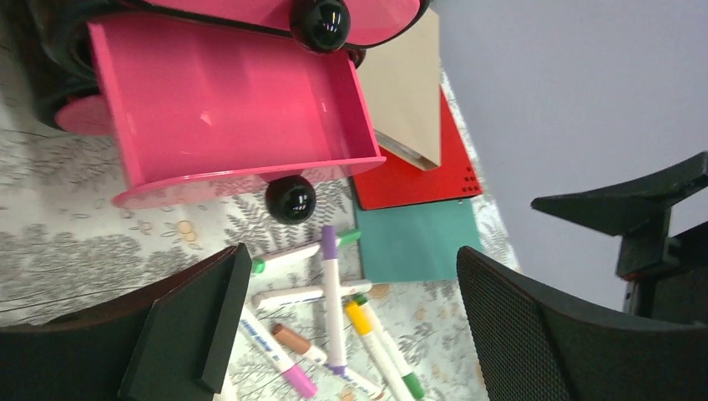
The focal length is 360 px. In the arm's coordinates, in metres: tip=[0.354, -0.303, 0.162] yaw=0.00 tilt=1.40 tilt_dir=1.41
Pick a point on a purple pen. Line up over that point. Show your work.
Purple pen: pixel (331, 265)
Spot straight below the gripper: (204, 302)
Error right in the picture: about 0.093 m
Error up in the picture: about 0.041 m
Picture right, in the arm's axes = (cos(yaw), sin(yaw)) = (cos(0.00), sin(0.00)) = (1.000, 0.000)
Picture up, in the arm's axes = (-sin(yaw), cos(yaw)) = (0.000, 1.000)
Move = error right * picture right + error up * picture up = 0.093 * (1.000, 0.000) + 0.041 * (0.000, 1.000) = (0.093, 0.041) m
Target = tip + move = (0.354, -0.303) + (0.093, 0.041) = (0.447, -0.262) m
Distance to move = sqrt(0.093^2 + 0.041^2) = 0.102 m
Lined up to begin with (within 0.02 m)? 0.102 >= 0.02, so no
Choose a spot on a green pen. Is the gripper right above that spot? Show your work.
Green pen: pixel (284, 258)
Spot straight below the gripper: (204, 302)
Error right in the picture: about 0.053 m
Error up in the picture: about 0.041 m
Picture right, in the arm's axes = (cos(yaw), sin(yaw)) = (cos(0.00), sin(0.00)) = (1.000, 0.000)
Picture up, in the arm's axes = (-sin(yaw), cos(yaw)) = (0.000, 1.000)
Move = error right * picture right + error up * picture up = 0.053 * (1.000, 0.000) + 0.041 * (0.000, 1.000) = (0.053, 0.041) m
Target = tip + move = (0.354, -0.303) + (0.053, 0.041) = (0.407, -0.262) m
Distance to move = sqrt(0.053^2 + 0.041^2) = 0.067 m
Lined up (within 0.02 m)? 0.067 >= 0.02, so no
